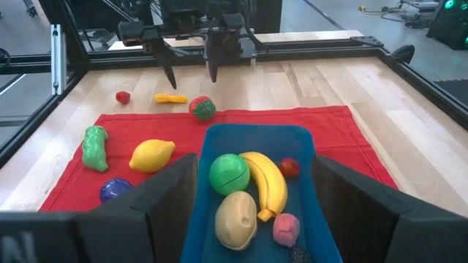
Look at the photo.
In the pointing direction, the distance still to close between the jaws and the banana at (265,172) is 15 cm.
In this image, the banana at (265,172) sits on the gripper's right.
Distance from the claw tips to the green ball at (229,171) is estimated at 16 cm.
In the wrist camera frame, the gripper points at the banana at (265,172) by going down.
